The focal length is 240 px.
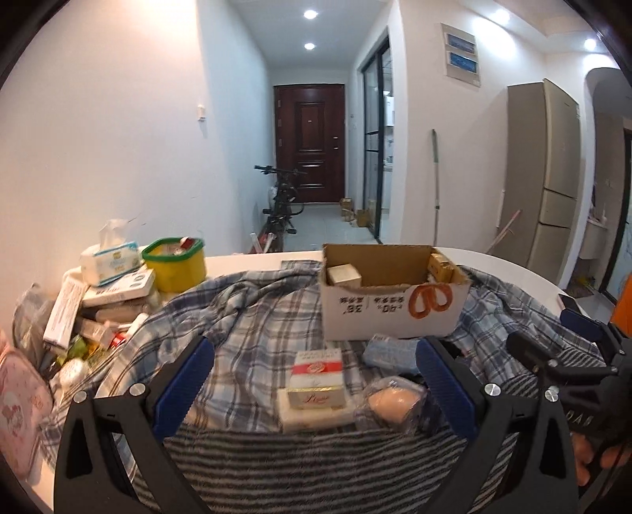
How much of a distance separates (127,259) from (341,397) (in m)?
0.490

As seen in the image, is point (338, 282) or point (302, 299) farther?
point (302, 299)

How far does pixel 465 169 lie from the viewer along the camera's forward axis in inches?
57.08

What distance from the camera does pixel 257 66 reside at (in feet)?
7.045

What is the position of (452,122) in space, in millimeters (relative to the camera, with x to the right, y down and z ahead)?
(964, -1020, 1297)

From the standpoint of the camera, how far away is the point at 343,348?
324 mm

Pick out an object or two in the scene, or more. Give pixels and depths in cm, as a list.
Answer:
- cream carton [314, 393]: 21.2 cm
- red-and-white carton [316, 363]: 26.2 cm
- striped cloth [300, 466]: 14.9 cm

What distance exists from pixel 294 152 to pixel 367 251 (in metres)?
3.977

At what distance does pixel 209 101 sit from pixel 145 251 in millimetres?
1232

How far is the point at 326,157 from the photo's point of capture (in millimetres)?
3903

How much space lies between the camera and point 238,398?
0.250m

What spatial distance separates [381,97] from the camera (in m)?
2.041

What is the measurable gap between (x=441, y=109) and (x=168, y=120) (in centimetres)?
165.7

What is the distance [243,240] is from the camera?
208.0cm

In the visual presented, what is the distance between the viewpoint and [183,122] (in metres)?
0.896

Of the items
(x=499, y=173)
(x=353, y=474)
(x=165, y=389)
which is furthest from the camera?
(x=499, y=173)

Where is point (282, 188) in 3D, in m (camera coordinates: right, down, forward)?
(-0.350, -0.817, 2.423)

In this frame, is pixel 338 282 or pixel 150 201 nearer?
pixel 338 282
